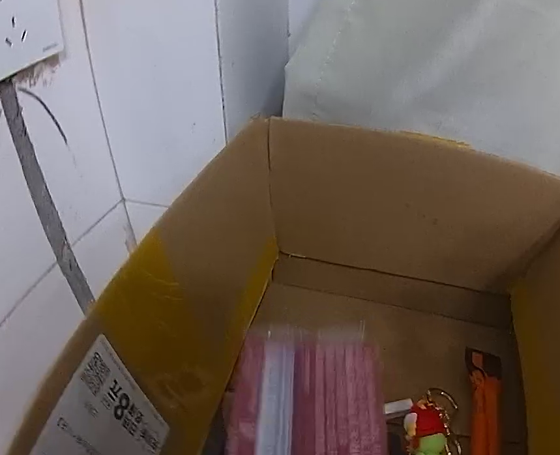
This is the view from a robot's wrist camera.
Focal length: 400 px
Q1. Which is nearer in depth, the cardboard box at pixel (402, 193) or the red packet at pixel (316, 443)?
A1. the red packet

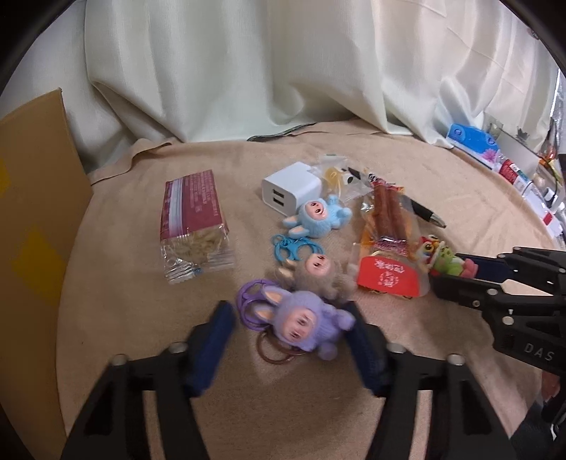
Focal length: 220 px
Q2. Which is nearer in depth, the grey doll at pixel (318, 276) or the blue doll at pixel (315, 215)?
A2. the grey doll

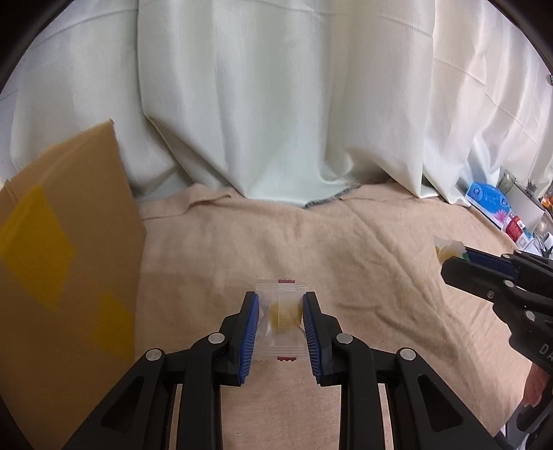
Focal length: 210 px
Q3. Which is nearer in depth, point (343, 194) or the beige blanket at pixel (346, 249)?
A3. the beige blanket at pixel (346, 249)

